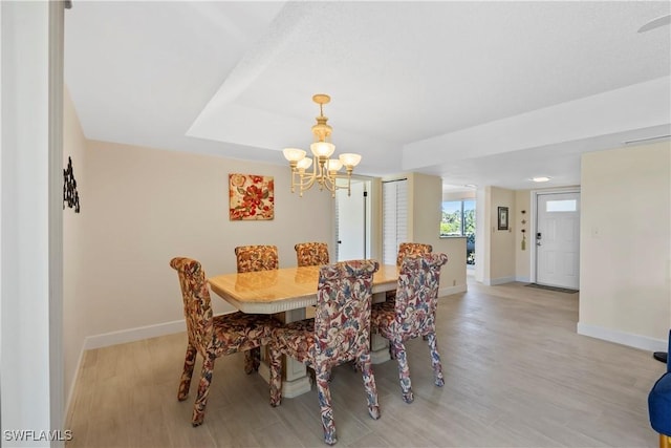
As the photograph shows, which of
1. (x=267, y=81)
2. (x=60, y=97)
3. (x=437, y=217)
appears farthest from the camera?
(x=437, y=217)

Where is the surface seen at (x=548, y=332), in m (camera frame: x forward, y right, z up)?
(3.63, 2.47, -1.25)

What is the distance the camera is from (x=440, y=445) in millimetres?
1771

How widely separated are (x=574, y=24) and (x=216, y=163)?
138 inches

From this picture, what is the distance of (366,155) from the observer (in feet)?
13.7

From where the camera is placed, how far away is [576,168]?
4344 mm

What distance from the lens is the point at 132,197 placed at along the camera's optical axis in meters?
3.34

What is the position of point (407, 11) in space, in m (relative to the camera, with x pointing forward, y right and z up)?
(1.65, 0.38, 1.12)

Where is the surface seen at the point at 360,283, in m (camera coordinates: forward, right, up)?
(1.96, 0.15, -0.37)

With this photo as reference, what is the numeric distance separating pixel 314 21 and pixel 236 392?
2.52m

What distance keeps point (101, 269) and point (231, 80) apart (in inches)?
93.1

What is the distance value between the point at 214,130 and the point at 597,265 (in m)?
4.35

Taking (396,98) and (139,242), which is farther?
(139,242)

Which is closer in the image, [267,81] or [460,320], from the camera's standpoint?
[267,81]

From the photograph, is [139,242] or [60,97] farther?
[139,242]

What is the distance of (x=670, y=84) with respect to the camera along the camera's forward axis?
2449 mm

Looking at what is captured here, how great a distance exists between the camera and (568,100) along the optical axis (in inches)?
114

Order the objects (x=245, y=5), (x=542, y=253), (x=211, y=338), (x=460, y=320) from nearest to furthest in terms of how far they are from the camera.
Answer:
(x=245, y=5) → (x=211, y=338) → (x=460, y=320) → (x=542, y=253)

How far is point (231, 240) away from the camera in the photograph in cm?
396

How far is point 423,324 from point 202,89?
7.46 ft

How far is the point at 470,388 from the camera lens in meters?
2.37

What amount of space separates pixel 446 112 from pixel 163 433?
11.4 ft

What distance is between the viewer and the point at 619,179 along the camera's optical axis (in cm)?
331
